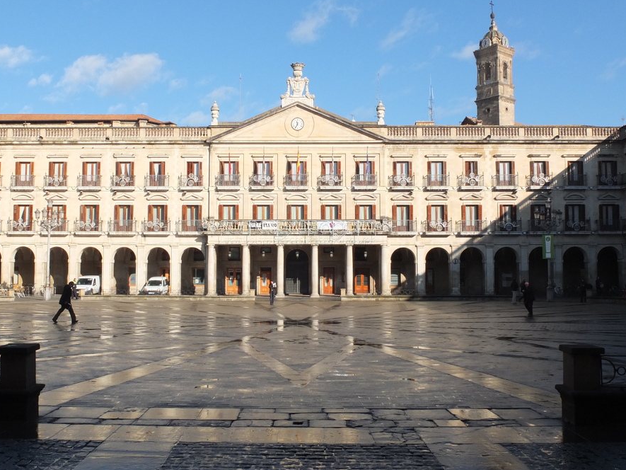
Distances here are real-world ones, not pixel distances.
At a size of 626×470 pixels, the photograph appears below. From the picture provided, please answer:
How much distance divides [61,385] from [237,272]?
140 feet

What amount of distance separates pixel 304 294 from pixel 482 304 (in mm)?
16945

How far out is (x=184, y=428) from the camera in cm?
765

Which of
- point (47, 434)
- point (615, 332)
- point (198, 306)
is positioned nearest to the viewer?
point (47, 434)

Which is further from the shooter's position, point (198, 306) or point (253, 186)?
point (253, 186)

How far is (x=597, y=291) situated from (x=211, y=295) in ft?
104

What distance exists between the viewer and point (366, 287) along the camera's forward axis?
53.3 metres

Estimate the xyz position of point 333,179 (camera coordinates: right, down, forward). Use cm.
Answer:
(172, -475, 5106)

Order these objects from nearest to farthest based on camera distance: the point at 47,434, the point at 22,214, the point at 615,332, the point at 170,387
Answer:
the point at 47,434
the point at 170,387
the point at 615,332
the point at 22,214

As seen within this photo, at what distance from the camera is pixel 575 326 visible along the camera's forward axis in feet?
73.9

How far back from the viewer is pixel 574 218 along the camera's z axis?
171ft

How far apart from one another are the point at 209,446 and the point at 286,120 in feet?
152

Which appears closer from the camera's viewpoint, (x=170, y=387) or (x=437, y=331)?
(x=170, y=387)

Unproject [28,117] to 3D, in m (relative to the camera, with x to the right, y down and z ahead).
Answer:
(-27.74, -11.50, 56.53)

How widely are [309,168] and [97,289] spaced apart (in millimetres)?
21257

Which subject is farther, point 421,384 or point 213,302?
point 213,302

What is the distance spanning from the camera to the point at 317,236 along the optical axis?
48.4 meters

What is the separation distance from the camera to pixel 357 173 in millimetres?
51978

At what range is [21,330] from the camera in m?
19.4

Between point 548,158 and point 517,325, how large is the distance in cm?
3306

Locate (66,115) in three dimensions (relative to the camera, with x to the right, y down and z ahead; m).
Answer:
(-24.22, -11.70, 57.06)

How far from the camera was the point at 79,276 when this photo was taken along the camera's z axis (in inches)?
2038

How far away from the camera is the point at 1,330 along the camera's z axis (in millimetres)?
19457
